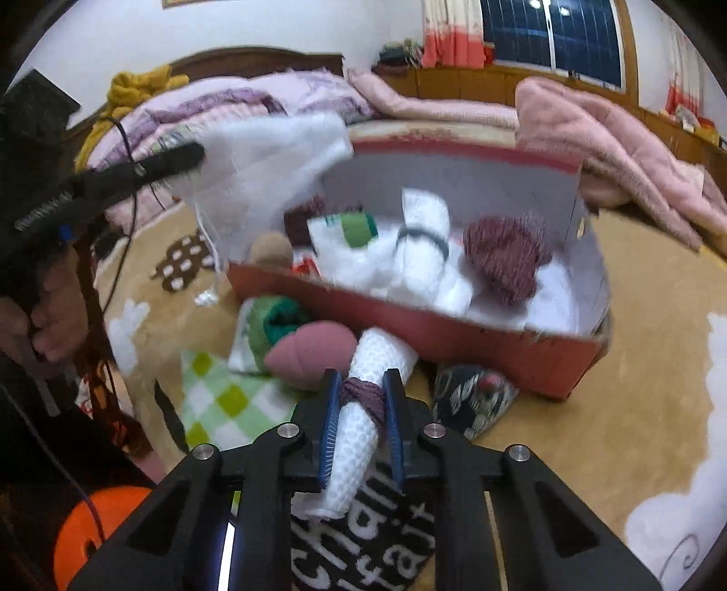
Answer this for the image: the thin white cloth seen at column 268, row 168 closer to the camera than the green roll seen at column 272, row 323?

Yes.

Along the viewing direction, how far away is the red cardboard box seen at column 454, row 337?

0.129 metres.

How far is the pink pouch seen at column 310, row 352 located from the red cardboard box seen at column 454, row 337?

0.071 metres.

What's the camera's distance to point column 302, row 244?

0.264 metres.

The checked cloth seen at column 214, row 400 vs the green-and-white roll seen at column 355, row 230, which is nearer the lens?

The checked cloth.

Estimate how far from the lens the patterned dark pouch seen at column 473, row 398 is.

0.105 metres.

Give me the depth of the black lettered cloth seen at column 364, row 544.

0.090 metres.

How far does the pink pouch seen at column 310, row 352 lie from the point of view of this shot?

0.137 metres.

